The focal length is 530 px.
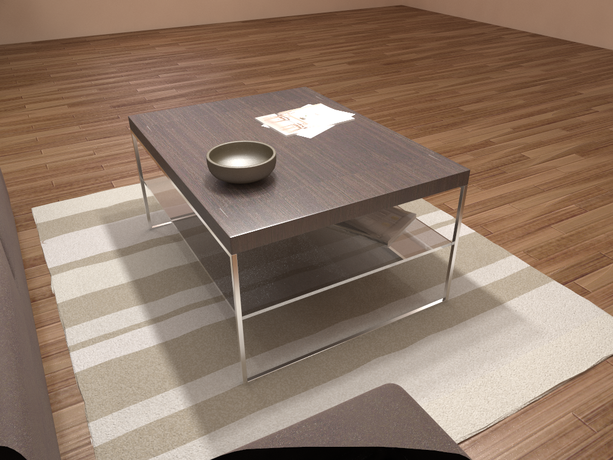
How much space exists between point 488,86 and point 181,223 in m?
3.43

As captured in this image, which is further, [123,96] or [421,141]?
[123,96]

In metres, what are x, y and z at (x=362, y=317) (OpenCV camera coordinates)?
(0.21, 0.32, 1.96)

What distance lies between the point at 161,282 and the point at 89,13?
534 cm

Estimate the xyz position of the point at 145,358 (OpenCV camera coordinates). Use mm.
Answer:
(-543, 433, 1792)

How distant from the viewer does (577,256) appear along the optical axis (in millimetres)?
2317

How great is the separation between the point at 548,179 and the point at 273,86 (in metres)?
2.45

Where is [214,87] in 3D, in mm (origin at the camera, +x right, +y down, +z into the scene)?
(-789, -1218, 4527)

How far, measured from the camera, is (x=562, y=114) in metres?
3.90

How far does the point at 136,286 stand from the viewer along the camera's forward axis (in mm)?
2132

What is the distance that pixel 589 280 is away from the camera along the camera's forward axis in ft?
7.12

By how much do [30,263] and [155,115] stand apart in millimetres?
835

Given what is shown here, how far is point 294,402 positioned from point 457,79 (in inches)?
151

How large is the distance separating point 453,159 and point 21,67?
14.0 ft

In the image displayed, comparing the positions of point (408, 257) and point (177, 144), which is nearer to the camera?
point (408, 257)

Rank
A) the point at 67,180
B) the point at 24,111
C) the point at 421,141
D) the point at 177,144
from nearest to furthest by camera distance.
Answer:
the point at 177,144
the point at 67,180
the point at 421,141
the point at 24,111

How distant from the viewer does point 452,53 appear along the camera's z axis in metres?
5.57

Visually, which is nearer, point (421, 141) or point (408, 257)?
point (408, 257)

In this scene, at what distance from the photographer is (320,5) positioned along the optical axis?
7.68 meters

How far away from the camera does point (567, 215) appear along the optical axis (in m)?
2.63

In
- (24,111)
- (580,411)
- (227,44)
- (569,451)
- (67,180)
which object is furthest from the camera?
(227,44)

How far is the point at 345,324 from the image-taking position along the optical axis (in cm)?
192

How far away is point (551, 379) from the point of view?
170 centimetres
